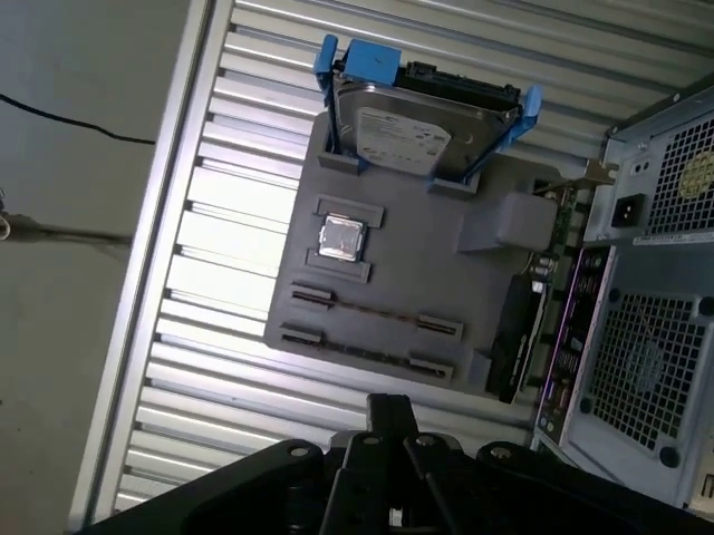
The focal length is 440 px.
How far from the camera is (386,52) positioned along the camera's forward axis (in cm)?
22.1

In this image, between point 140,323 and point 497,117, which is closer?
point 497,117

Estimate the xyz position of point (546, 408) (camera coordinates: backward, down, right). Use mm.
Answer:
(-361, 112, 155)

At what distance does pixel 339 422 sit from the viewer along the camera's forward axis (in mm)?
384

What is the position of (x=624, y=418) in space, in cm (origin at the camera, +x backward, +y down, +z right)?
(-27.0, 9.0, 16.5)

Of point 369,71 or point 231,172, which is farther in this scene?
point 231,172

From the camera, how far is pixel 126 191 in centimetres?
115.7

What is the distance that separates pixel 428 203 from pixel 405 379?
151 millimetres

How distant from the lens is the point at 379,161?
1.145 feet

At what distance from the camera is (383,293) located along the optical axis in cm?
37.2

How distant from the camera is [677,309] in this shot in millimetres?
250

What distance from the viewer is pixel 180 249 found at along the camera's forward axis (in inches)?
15.10

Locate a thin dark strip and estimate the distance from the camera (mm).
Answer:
(382,313), 371 mm

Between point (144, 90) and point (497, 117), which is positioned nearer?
point (497, 117)

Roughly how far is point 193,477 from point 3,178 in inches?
46.78

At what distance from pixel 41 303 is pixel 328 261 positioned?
115.0 centimetres

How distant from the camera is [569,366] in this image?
0.343 m

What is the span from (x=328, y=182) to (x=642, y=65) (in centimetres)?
29.1
